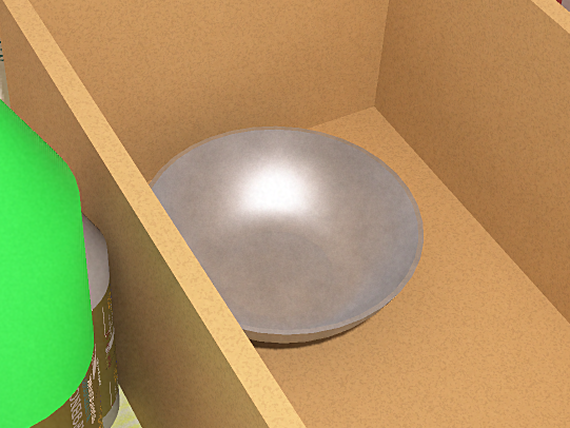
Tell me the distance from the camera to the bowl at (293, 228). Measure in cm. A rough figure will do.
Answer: 71 cm
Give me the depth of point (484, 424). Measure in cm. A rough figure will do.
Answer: 63 cm
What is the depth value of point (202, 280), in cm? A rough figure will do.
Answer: 46 cm
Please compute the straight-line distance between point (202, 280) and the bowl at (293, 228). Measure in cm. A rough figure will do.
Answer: 25 cm
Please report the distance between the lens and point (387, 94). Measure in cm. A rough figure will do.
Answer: 78 cm
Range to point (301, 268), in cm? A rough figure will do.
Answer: 69 cm
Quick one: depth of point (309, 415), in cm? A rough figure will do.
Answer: 62 cm
